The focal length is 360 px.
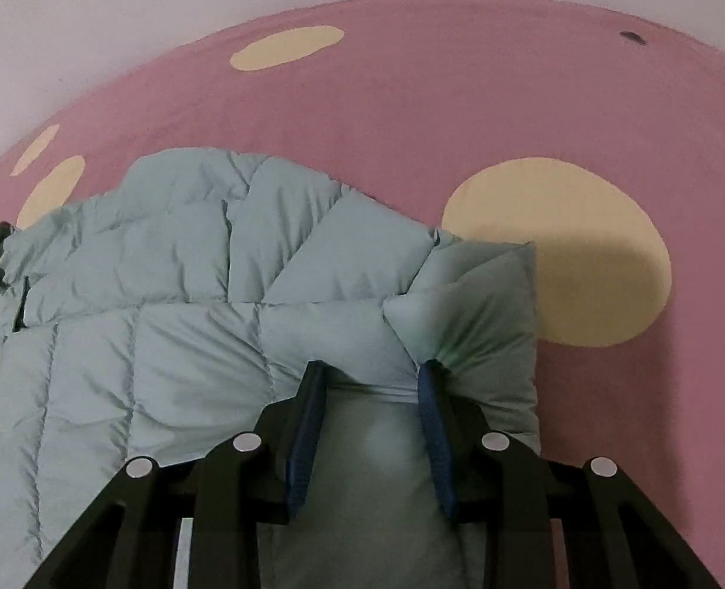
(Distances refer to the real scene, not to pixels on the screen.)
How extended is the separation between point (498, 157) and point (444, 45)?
0.156 metres

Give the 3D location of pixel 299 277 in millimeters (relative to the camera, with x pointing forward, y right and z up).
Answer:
(132, -23, 6)

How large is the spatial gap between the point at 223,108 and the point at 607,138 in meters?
0.272

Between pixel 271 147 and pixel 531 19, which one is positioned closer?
pixel 271 147

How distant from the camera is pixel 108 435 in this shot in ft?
0.366

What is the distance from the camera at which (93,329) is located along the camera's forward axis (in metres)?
0.137

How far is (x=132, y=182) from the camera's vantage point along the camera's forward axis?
0.171m

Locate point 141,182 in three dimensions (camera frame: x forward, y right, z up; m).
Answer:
(0.170, -0.123, 0.061)

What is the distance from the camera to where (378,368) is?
10.9 cm

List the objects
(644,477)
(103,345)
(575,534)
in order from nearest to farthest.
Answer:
1. (575,534)
2. (644,477)
3. (103,345)

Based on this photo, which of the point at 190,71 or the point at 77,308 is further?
the point at 190,71

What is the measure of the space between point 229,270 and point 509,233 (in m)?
0.116

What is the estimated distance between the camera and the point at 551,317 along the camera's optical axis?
0.399 feet

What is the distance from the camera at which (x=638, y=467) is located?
0.286ft

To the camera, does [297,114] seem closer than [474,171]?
No

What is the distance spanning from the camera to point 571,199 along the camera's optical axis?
0.148 m

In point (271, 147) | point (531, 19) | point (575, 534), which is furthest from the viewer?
point (531, 19)

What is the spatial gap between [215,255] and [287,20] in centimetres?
37.5

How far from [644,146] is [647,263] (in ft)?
0.325

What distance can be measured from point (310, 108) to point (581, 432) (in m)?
0.232

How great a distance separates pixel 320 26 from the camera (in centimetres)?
30.9

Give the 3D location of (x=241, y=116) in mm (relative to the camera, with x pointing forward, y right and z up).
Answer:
(230, -87, 127)

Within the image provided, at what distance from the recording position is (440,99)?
0.202 meters
